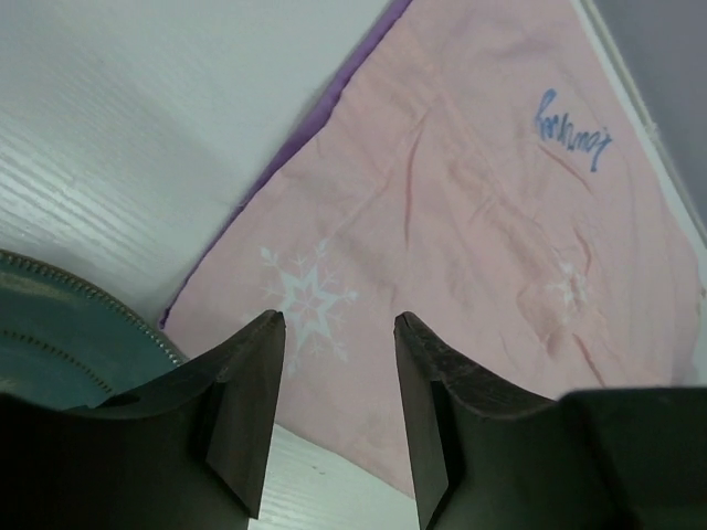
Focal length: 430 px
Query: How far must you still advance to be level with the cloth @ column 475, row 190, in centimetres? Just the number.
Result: 15.7
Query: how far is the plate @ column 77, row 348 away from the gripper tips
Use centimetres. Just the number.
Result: 10.2
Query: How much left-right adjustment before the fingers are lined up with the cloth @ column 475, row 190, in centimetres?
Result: 9.1 to the right
